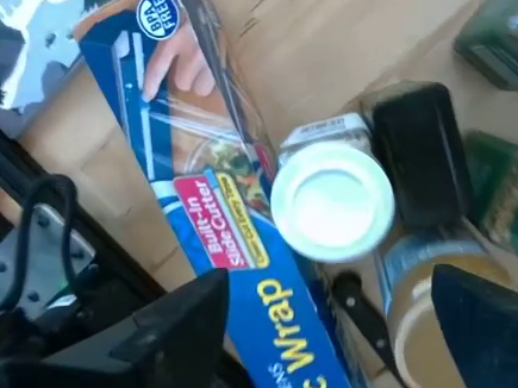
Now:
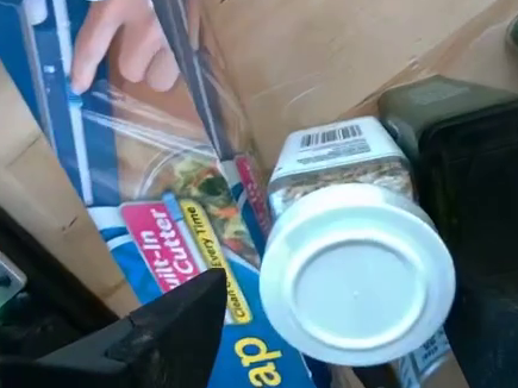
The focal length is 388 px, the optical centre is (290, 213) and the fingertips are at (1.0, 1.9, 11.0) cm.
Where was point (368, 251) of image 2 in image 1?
[339, 177]
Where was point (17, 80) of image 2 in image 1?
[106, 94]
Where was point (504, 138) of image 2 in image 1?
[425, 111]
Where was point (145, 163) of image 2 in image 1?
[192, 147]
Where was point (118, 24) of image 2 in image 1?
[174, 54]
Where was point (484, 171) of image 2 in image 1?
[416, 134]
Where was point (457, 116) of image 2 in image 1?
[396, 99]
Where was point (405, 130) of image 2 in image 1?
[369, 114]
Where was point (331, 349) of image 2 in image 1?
[321, 248]
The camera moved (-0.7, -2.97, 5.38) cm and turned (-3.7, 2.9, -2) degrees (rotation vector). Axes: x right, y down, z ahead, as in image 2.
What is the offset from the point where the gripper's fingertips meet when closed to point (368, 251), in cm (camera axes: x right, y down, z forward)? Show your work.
Match in image 1: (339, 177)
Lens distortion: small
With the camera's turn undone = (339, 177) rotated by (3.7, -2.9, 2) degrees = (321, 153)
Parallax in y = 153 - 251 = -98 px
Pixels from centre = 153 - 213 = -60 px
Depth = (focal length · move down - pixels from centre · move ahead) / parallax = (388 · (-2.97) - (-60) · 5.38) / (-98) = (-1152.36 - (-322.8)) / (-98) = -829.56 / (-98) = 8.5 cm
Right of the camera = (x - centre x) · depth / focal length = (368 - 290) · 8.5 / 388 = 1.7 cm
Down from the camera = (y - centre y) · depth / focal length = (251 - 213) · 8.5 / 388 = 0.8 cm
Offset = (right, down, depth) - fingertips = (1.7, 0.8, 8.5) - (1.0, 1.9, 11.0) = (0.7, -1.1, -2.5) cm
If I closed now, would that point be between the fingertips? no
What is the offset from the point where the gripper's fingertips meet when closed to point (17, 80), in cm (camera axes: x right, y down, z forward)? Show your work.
Match in image 1: (106, 94)
Lens distortion: small
With the camera's turn undone = (106, 94) rotated by (3.7, -2.9, 2) degrees = (82, 55)
Parallax in x = 82 - 17 = 65 px
Pixels from centre = 82 - 290 = -208 px
Depth = (focal length · move right - pixels from centre · move ahead) / parallax = (388 · (-0.7) - (-208) · 5.38) / 65 = (-271.6 - (-1119.04)) / 65 = 847.44 / 65 = 13.0 cm
Right of the camera ≈ -9.3 cm
Down from the camera ≈ -4.5 cm
Offset = (right, down, depth) - fingertips = (-9.3, -4.5, 13.0) - (1.0, 1.9, 11.0) = (-10.3, -6.4, 2.0) cm
If I closed now, would that point be between the fingertips? no
